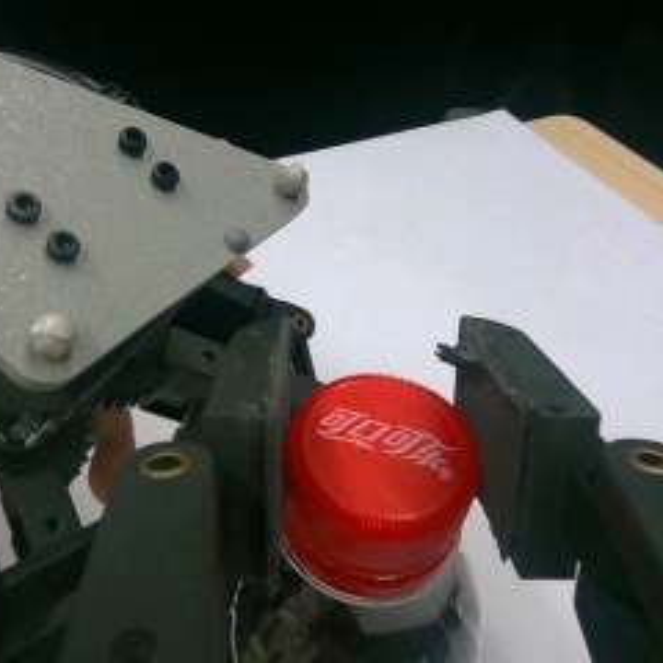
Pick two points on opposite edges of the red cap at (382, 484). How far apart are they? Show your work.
True size ~ 4.0 cm
Edge pixels: (382, 377), (382, 600)
Size in the image = 600 - 377 = 223 px
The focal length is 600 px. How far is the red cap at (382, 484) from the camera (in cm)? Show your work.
Distance = focal length * true size / size in the image = 600 * 4.0 / 223 = 10.8 cm
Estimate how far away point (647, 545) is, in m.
0.069
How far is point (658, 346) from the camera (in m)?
0.376
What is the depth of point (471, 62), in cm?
150.1
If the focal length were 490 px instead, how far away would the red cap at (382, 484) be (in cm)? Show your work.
Distance = focal length * true size / size in the image = 490 * 4.0 / 223 = 8.8 cm
